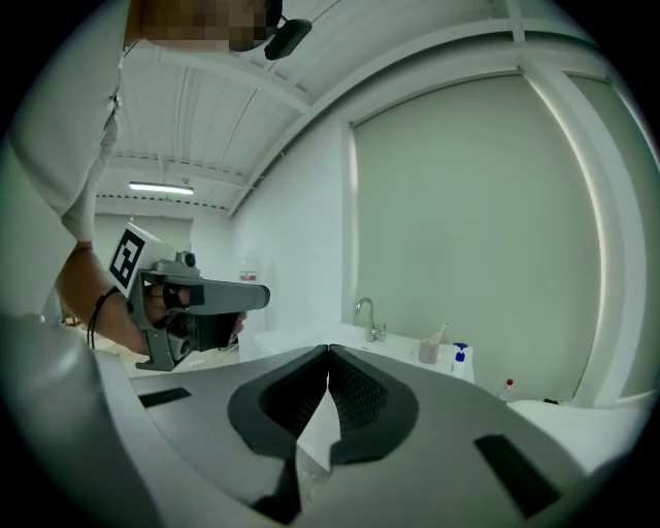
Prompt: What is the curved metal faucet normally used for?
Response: It is used to run water into a sink.

Prompt: Along the viewing direction, how far away is point x=244, y=243?
Response: The camera is 2.85 m from point x=244, y=243.

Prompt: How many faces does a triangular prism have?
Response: A triangular prism has five faces.

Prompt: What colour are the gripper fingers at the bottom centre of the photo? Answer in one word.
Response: Black

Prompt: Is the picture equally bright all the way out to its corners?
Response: No, the corners fade to black around the round wide-angle view.

